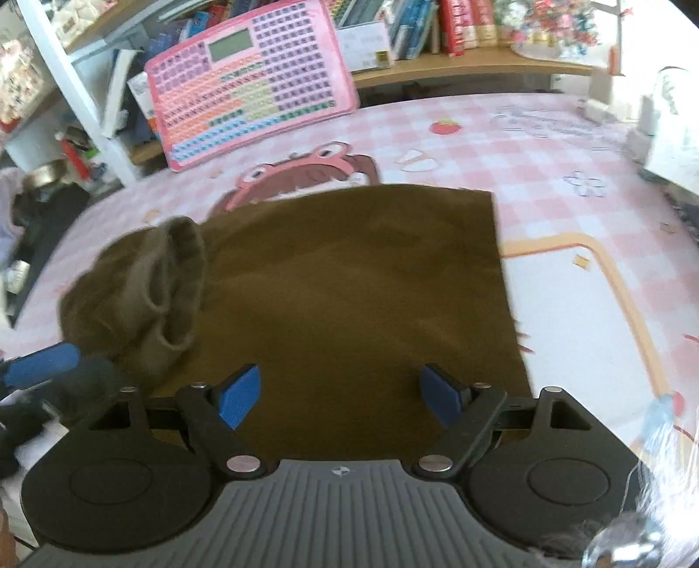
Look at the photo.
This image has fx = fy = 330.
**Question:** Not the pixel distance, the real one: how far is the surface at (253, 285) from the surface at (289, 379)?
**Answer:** 7.9 centimetres.

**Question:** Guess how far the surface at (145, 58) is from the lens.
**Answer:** 39.2 centimetres.

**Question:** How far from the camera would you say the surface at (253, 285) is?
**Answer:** 22.2 centimetres.

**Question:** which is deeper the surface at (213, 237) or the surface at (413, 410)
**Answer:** The surface at (213, 237).

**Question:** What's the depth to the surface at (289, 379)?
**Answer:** 17.3 centimetres.

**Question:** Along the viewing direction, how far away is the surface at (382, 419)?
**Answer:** 13.4 centimetres.

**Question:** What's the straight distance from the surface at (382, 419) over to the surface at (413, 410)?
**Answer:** 1.4 centimetres.

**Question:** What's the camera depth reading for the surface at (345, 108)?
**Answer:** 40.5 centimetres.

